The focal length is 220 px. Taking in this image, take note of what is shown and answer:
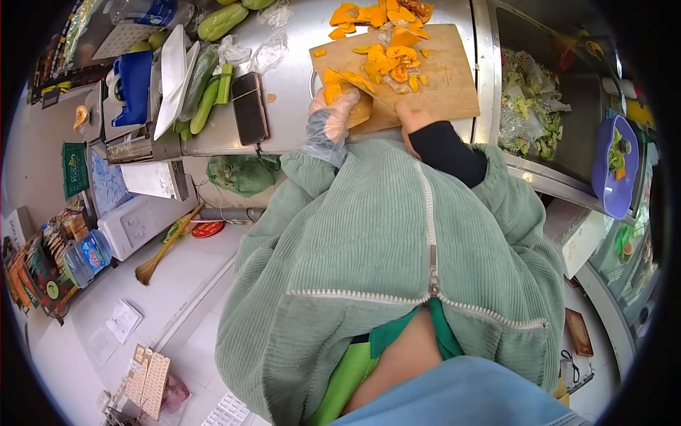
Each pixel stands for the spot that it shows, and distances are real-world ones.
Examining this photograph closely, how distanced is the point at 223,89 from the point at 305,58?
0.202m

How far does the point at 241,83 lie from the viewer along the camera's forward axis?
1.455 feet

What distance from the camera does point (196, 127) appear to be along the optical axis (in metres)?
0.444

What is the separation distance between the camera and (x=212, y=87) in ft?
1.277

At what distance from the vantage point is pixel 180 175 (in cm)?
53.4

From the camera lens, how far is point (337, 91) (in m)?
0.320

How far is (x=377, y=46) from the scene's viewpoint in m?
0.303

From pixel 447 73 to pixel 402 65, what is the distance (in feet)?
0.296

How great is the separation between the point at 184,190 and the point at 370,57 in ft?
2.047

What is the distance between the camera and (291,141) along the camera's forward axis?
17.53 inches

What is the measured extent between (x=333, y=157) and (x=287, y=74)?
229 millimetres

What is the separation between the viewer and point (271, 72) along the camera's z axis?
1.262ft

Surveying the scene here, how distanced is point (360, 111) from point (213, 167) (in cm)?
114.5

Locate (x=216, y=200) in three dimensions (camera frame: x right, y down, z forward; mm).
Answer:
(-1023, -128, 1692)

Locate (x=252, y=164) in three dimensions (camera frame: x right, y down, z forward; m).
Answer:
(-0.502, -0.312, 1.250)

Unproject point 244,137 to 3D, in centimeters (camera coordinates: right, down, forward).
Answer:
(-20.7, -17.9, 45.5)

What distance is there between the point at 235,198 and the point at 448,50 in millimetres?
1731

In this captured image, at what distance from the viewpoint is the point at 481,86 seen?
308 millimetres
